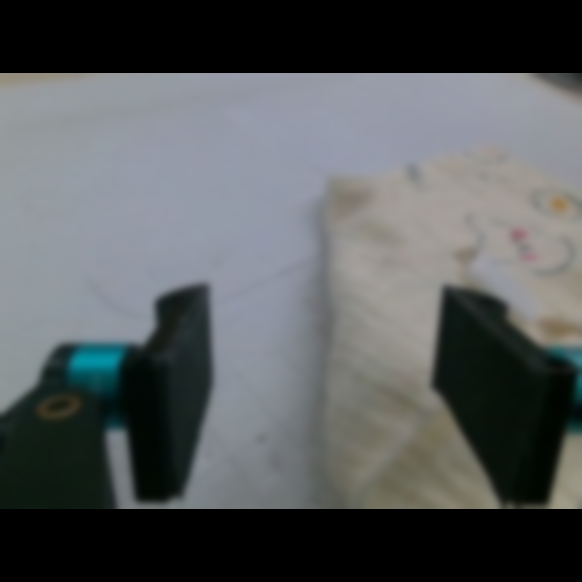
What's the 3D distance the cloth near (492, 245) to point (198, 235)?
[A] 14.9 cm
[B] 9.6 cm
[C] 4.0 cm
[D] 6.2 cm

A

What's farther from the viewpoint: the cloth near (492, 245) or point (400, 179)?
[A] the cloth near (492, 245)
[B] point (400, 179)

B

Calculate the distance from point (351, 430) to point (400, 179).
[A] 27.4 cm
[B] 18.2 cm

B

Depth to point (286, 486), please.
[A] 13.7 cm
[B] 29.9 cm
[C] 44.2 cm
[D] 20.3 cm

A

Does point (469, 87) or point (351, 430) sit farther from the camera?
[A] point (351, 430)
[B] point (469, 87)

B

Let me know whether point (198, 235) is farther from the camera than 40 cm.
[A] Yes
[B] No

B

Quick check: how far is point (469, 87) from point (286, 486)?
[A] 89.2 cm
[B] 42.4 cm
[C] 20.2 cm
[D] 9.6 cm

B

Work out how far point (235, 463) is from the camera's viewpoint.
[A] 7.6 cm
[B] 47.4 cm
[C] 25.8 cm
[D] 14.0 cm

D

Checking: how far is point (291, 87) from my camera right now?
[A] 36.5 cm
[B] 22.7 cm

A

